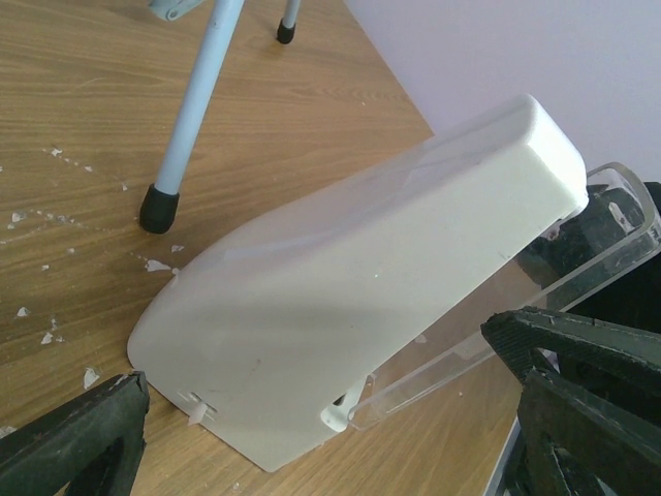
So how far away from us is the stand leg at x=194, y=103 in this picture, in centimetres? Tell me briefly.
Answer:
It's 21.3 centimeters away.
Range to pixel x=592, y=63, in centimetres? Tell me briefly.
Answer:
I'd say 54.1 centimeters.
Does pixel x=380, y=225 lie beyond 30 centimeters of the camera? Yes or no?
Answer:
no
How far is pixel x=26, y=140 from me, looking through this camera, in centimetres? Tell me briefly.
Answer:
Maybe 22.1 centimeters.
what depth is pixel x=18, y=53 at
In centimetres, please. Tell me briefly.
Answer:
Depth: 24.4 centimeters.
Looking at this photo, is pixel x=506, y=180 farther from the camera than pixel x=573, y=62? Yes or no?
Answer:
no
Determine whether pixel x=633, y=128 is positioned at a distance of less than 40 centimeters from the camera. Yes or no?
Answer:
no
